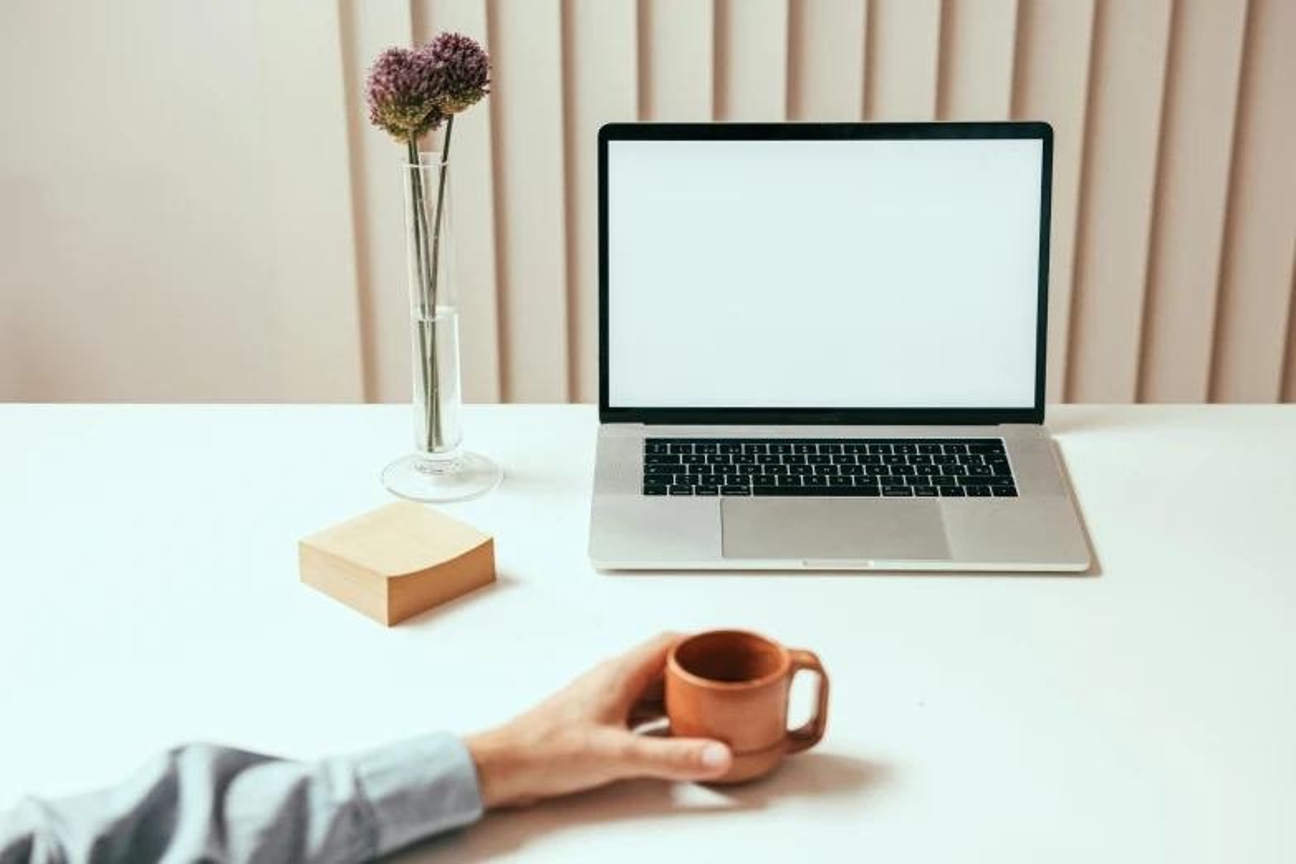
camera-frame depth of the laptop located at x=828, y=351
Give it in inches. 68.7 in.
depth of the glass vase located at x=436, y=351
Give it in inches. 65.3 in.
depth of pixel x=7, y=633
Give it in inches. 58.2 in.
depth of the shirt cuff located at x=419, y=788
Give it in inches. 49.6 in.
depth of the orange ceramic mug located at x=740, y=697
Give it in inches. 50.8 in.
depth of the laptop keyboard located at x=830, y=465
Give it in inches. 66.2 in.
